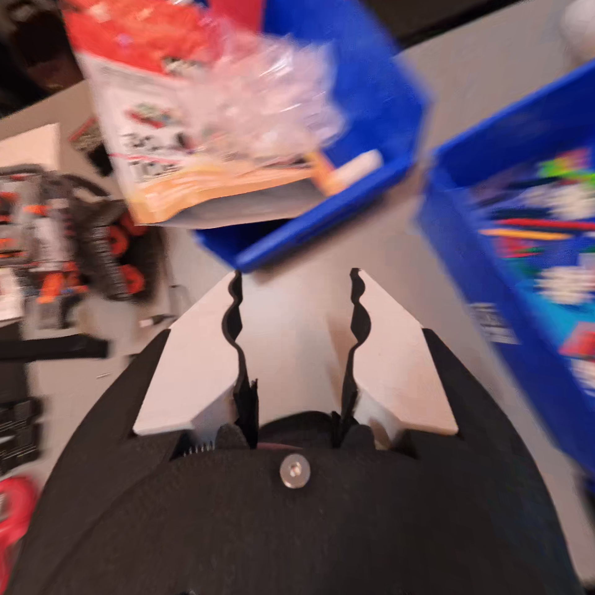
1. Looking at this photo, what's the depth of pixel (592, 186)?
About 25.5 cm.
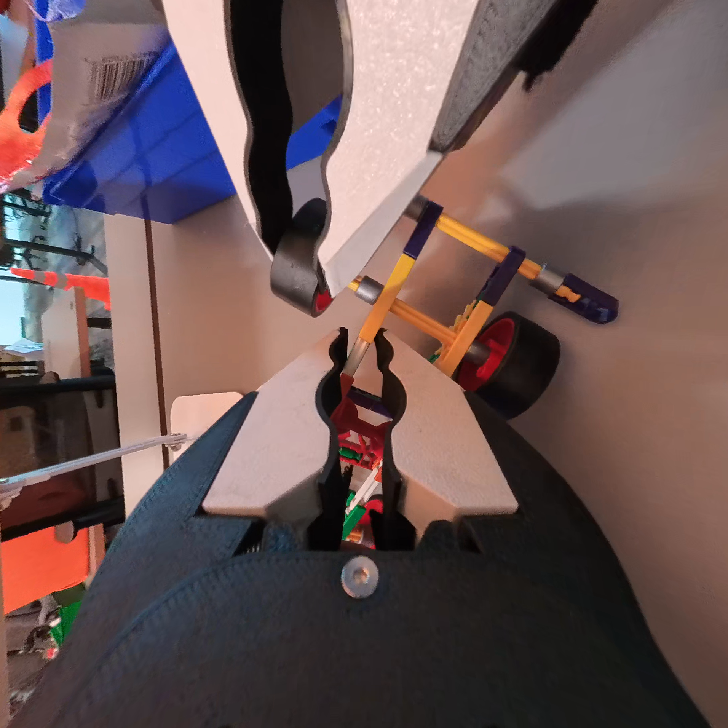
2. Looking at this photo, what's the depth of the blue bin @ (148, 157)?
About 20.6 cm.
